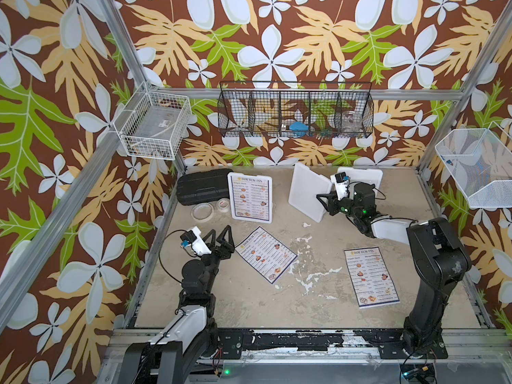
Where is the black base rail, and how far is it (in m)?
(228, 344), 0.755 m
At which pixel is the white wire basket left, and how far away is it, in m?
(152, 124), 0.863 m
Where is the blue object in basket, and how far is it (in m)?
(298, 128), 0.958 m
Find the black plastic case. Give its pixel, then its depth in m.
(193, 188), 1.068 m
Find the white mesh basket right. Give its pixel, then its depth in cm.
(488, 169), 84.1 cm
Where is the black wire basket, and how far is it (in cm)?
(252, 108), 98.5 cm
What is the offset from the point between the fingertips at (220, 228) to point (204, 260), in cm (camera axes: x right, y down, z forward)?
-2.2, 8.2, -9.6
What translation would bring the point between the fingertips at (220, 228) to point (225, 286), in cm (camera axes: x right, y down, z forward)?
-0.2, 21.7, 6.5
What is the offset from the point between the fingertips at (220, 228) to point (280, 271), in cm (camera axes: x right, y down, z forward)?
19.3, 16.8, 8.2
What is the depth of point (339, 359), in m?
0.745
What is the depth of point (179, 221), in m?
1.049
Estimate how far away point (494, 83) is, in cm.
83.3
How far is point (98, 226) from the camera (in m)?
0.719
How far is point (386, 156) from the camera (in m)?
1.226
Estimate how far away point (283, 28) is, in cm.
78.6
